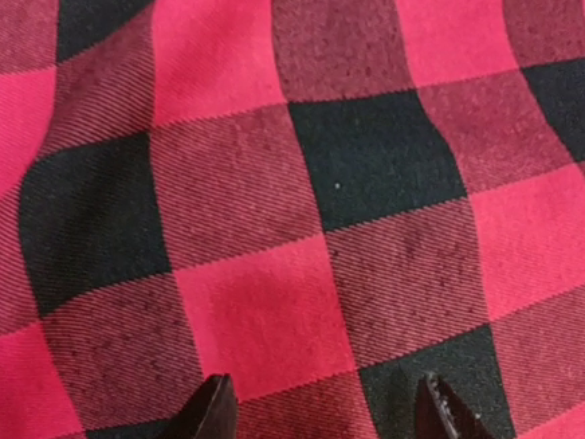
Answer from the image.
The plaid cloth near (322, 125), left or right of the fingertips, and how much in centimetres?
left: 0.1
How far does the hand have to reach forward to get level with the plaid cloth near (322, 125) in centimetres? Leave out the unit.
5.7
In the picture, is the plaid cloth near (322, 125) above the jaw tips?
yes
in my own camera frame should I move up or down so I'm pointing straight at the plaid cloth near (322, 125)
up
